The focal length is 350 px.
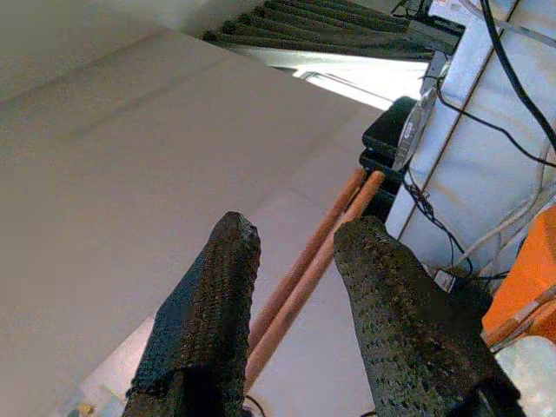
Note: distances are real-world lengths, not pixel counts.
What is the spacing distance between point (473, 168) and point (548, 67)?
0.18 m

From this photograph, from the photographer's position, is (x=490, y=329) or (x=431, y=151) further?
(x=431, y=151)

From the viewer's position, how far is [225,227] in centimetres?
9.0

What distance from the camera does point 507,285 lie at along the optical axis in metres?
0.40

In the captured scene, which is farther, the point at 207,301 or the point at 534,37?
the point at 534,37

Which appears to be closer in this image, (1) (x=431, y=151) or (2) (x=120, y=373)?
(1) (x=431, y=151)

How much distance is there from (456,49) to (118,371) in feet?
2.99

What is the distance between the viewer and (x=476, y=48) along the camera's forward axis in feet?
1.35

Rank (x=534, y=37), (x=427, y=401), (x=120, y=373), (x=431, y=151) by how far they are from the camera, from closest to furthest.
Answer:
(x=427, y=401)
(x=534, y=37)
(x=431, y=151)
(x=120, y=373)

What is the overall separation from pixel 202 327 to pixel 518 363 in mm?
264

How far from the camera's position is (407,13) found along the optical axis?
0.52 metres

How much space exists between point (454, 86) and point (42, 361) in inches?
40.47

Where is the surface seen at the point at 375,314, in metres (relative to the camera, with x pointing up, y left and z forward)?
(-0.023, -0.020, 0.072)

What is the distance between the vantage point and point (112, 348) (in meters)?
0.83

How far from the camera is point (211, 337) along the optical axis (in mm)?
60

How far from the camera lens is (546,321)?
0.876ft

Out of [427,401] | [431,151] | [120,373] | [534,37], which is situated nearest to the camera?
[427,401]

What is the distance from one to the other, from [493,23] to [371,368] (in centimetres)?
41.7

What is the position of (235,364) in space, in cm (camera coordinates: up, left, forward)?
(-2.9, 0.8, 6.2)

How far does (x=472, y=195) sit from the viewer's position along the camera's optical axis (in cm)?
56.3

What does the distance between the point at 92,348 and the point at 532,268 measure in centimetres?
90.5

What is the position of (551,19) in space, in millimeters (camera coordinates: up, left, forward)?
(191, -283, 362)

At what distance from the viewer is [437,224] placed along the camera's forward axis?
25.18 inches
